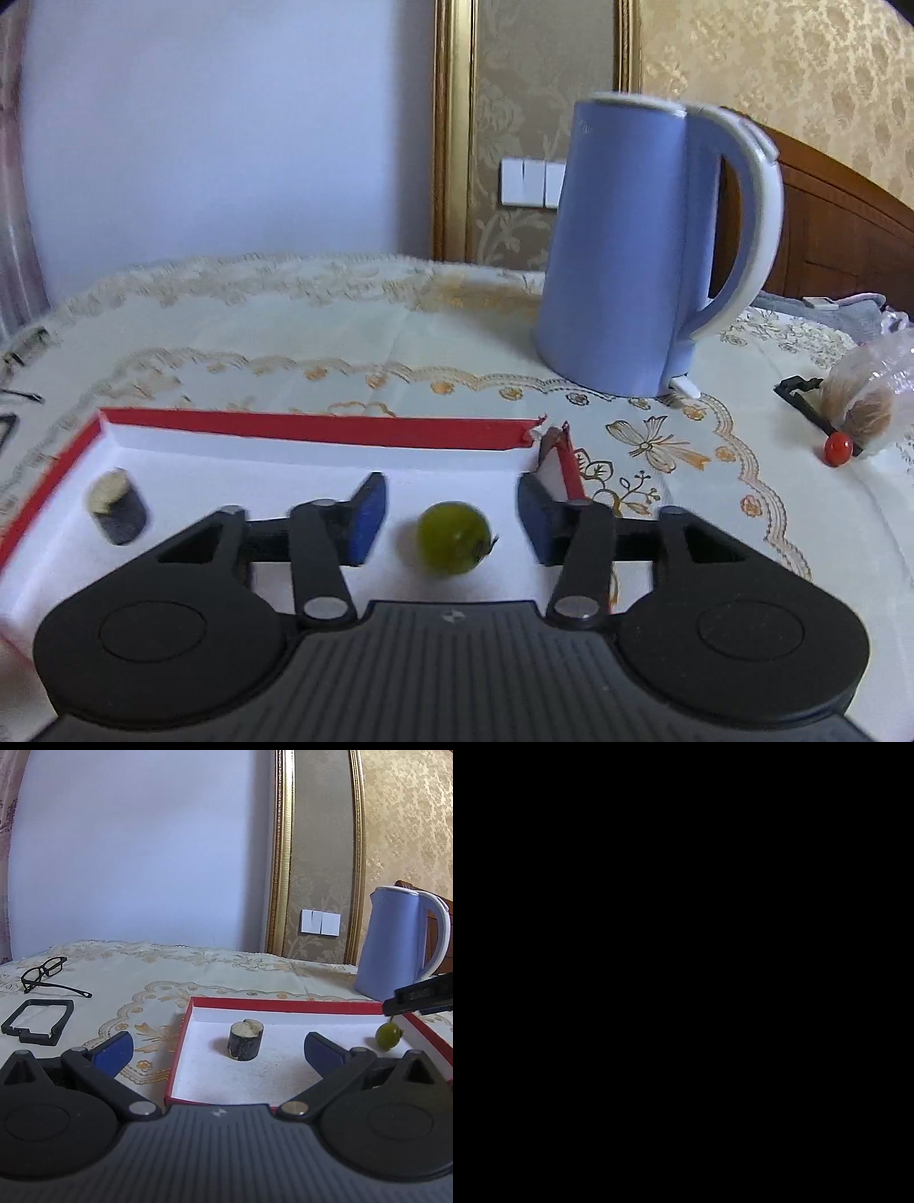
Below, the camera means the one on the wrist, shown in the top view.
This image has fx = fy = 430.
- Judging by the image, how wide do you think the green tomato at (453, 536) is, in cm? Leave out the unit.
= 3.4
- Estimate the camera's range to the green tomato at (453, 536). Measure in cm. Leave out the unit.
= 17.9
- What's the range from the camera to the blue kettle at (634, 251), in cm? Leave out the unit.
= 27.4
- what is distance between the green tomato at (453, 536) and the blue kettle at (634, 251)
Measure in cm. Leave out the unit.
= 22.7
